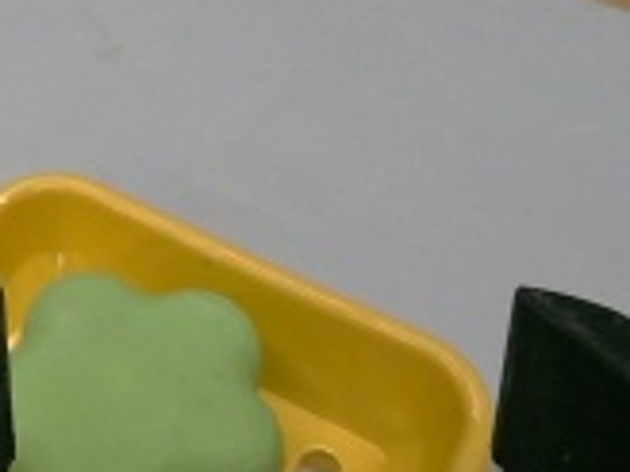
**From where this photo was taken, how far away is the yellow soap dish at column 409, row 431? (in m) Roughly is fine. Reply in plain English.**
Roughly 0.19 meters from the viewpoint.

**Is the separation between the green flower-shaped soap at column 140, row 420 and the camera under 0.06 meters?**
No.

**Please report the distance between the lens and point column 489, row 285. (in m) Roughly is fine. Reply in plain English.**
It's about 0.25 meters away.

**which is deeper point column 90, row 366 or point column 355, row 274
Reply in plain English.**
My answer is point column 355, row 274.

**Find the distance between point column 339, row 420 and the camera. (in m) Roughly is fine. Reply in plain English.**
Looks like 0.20 meters.

